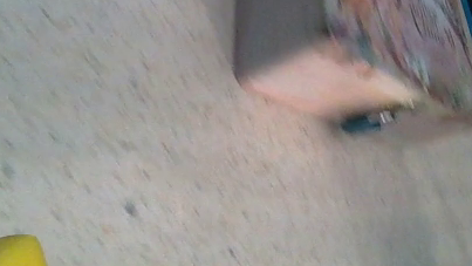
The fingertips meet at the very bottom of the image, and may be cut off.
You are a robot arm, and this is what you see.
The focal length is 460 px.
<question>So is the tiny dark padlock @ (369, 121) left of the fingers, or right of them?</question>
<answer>Right</answer>
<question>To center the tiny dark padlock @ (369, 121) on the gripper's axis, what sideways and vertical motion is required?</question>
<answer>8.1 centimetres right / 11.4 centimetres down</answer>
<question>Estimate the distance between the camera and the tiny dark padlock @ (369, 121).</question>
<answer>36.6 centimetres</answer>
